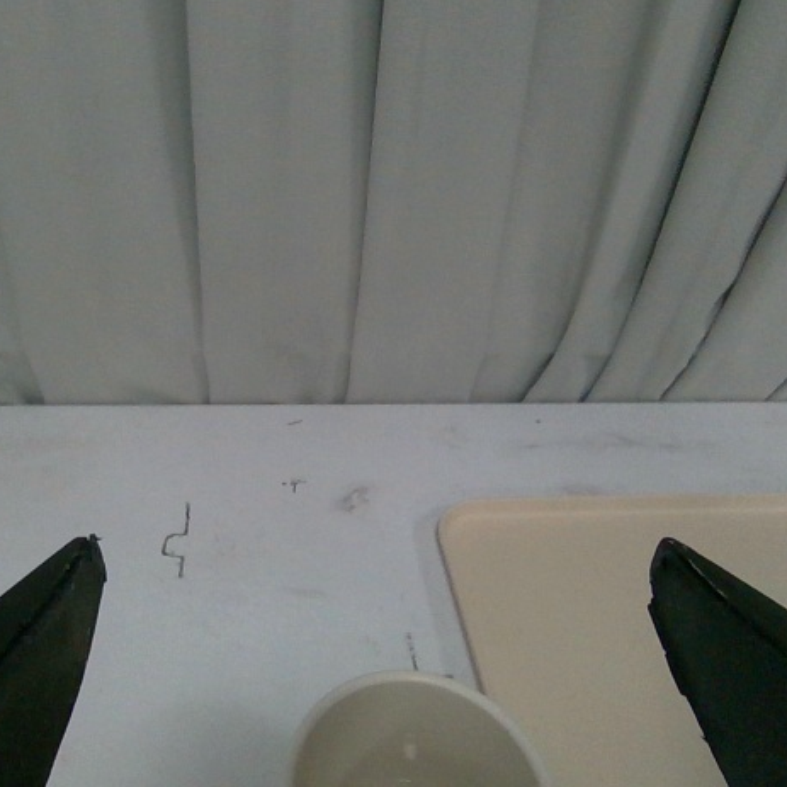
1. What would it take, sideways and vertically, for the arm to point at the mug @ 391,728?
1.1 inches right, 7.7 inches down
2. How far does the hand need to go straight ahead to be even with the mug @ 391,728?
around 3.8 inches
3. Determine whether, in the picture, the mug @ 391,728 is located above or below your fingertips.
below
